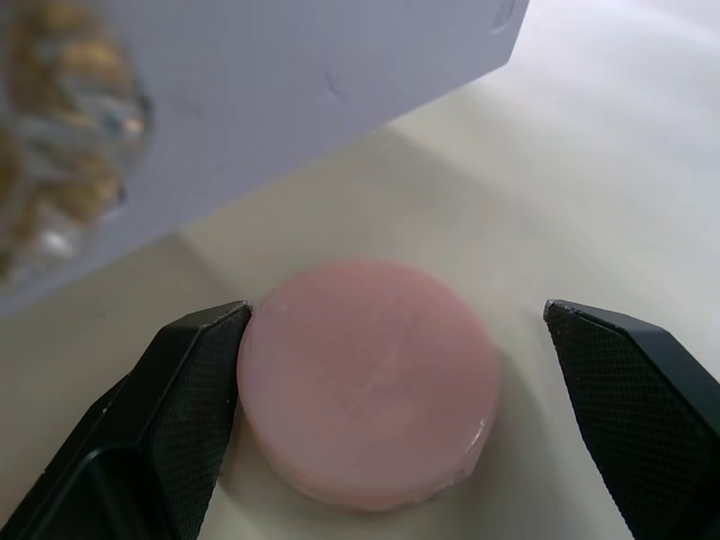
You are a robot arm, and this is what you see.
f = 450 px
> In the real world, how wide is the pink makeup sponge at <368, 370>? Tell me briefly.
Measured across, the pink makeup sponge at <368, 370> comes to 2.1 inches.
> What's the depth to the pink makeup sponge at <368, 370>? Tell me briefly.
The pink makeup sponge at <368, 370> lies at roughly 3.7 inches from the camera.
